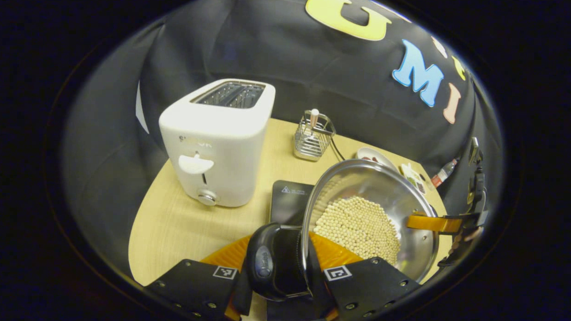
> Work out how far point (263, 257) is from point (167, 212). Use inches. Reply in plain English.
Estimated: 8.3 inches.
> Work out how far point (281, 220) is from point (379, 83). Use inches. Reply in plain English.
Estimated: 24.9 inches.
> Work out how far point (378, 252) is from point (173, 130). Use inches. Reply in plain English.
Estimated: 14.1 inches.
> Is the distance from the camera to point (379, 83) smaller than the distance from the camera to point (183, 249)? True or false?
false
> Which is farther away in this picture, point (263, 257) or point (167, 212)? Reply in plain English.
Point (167, 212) is further away.
